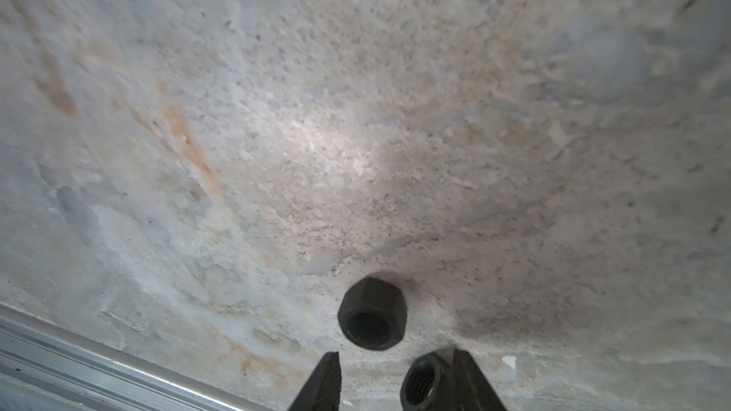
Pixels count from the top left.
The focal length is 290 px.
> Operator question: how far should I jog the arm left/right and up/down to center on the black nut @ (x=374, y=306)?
Left 0.6 cm, up 1.9 cm.
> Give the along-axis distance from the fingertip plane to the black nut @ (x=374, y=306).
0.7 cm.
